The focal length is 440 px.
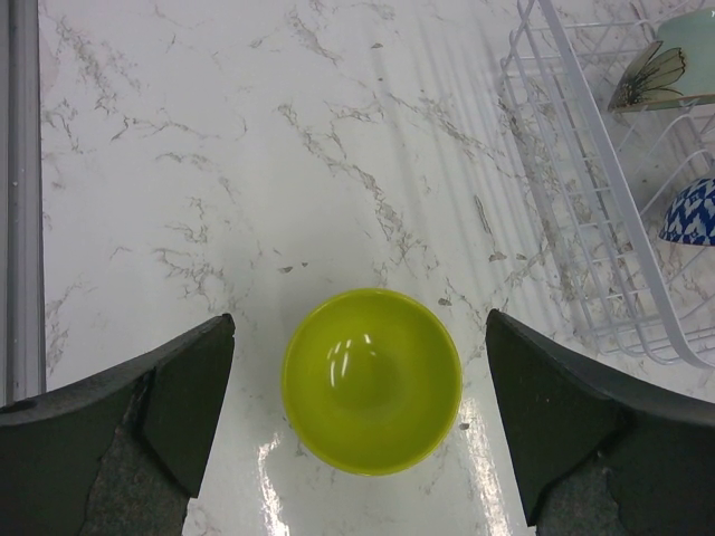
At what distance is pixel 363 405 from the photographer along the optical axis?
0.998 ft

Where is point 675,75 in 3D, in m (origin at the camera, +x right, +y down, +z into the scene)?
(0.222, -0.139, 0.309)

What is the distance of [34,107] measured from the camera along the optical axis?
1.149 feet

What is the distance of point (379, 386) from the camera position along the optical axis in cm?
31.0

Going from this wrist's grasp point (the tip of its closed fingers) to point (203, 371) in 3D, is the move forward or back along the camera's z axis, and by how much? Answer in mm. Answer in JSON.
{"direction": "back", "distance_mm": 28}

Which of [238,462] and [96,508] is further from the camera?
[238,462]

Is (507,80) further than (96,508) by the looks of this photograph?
Yes

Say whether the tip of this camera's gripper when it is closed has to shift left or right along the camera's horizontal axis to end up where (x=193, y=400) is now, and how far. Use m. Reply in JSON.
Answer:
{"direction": "left", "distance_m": 0.043}

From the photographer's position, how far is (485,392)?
1.085ft

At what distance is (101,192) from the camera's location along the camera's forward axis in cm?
33.5

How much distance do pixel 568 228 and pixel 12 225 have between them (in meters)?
0.454

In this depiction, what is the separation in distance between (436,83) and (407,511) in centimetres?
36.0

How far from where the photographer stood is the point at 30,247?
318 mm

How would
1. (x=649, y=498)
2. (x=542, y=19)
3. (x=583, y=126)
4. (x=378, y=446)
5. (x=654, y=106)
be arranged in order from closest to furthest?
(x=649, y=498)
(x=378, y=446)
(x=654, y=106)
(x=583, y=126)
(x=542, y=19)

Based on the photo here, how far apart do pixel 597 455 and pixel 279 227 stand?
297mm

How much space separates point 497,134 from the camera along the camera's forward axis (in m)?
0.400

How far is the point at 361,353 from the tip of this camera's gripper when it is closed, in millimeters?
170

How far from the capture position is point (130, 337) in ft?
1.011

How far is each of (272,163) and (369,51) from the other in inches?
5.84

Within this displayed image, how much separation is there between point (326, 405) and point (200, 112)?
261 mm

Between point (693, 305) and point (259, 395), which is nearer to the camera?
point (259, 395)

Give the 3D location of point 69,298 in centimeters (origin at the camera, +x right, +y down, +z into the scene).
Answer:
(-21.0, 2.1, 31.0)

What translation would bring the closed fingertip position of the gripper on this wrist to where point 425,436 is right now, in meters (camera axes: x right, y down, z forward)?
(0.039, 0.084, 0.119)

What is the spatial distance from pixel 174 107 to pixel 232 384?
233mm

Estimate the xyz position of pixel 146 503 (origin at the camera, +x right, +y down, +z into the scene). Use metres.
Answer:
(-0.045, 0.049, 0.090)

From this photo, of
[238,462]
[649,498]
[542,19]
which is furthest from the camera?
[542,19]

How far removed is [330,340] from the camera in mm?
302
